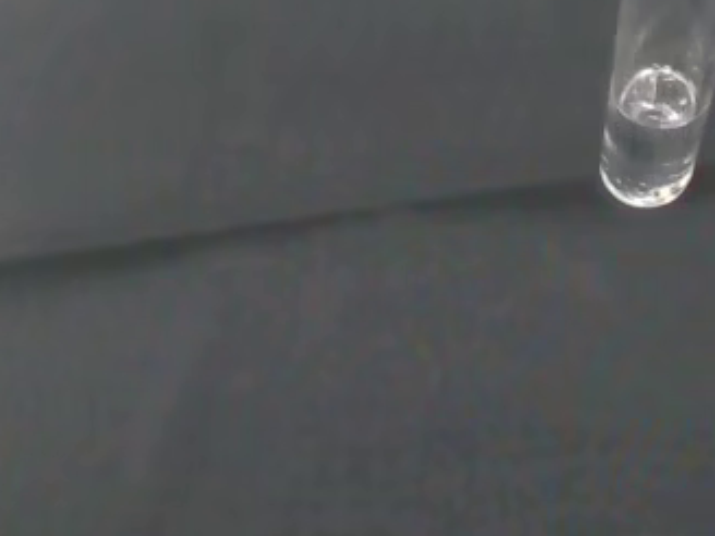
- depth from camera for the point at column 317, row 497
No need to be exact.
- Approximately 49 cm.
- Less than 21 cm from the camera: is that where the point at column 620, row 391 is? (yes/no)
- No.
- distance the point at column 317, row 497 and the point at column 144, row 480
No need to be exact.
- Approximately 7 cm.
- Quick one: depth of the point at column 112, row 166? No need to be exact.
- Approximately 65 cm.
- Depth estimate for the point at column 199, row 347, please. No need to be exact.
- Approximately 55 cm.
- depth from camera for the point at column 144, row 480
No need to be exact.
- Approximately 52 cm.
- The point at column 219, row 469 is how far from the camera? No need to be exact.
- Approximately 51 cm.
